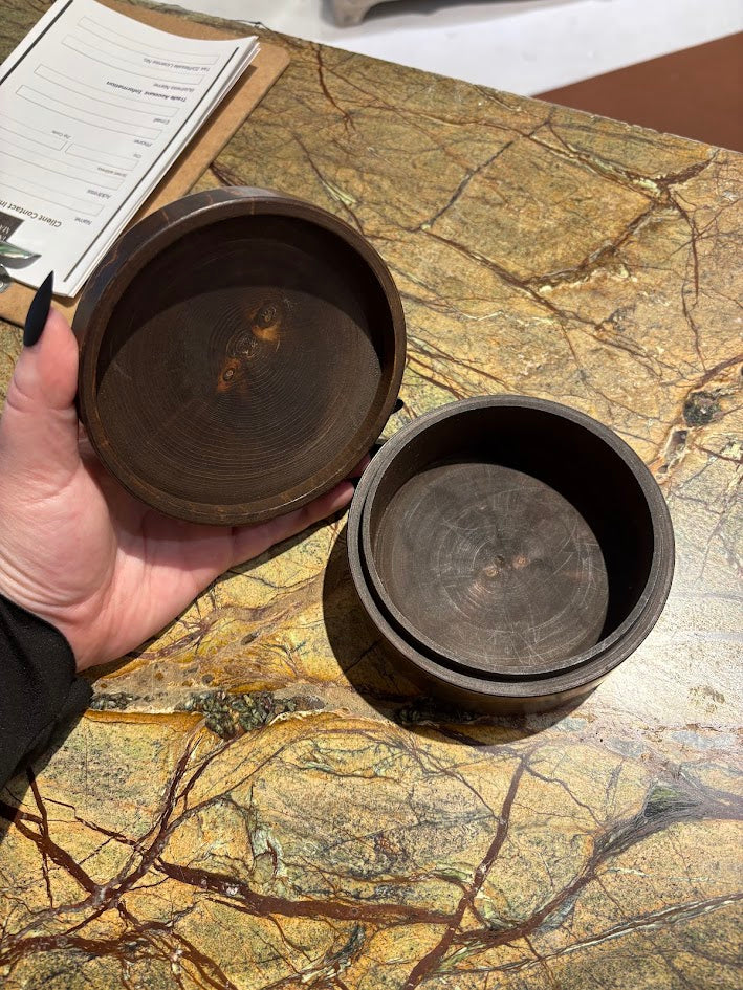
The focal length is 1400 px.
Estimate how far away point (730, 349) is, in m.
0.59
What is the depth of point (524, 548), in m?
0.54
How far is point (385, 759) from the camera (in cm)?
51.4
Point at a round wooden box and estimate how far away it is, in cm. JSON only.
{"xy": [237, 354], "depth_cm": 50.4}
